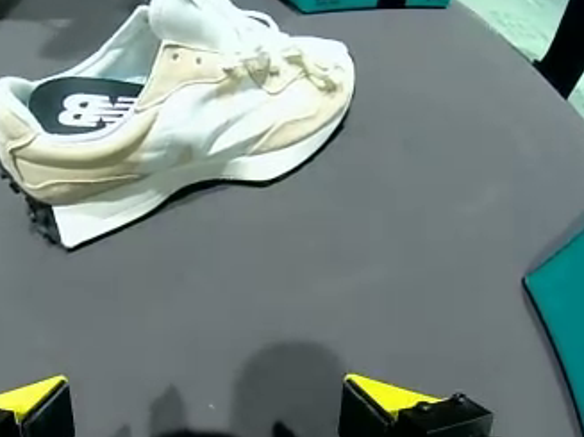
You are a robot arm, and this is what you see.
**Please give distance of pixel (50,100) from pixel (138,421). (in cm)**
20.8 cm.

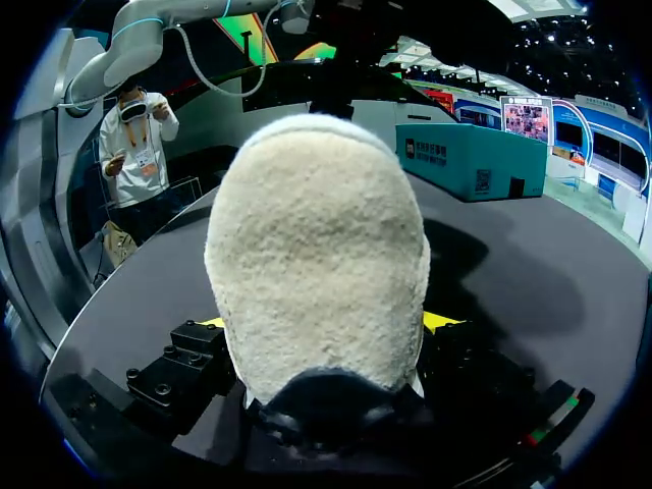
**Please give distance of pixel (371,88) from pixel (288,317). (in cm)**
278.1 cm.

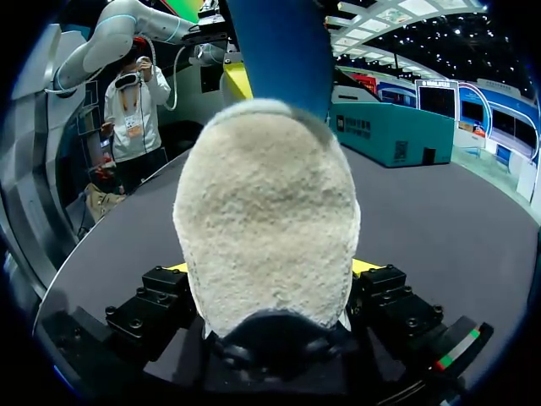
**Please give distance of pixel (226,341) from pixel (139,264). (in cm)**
16.7 cm.

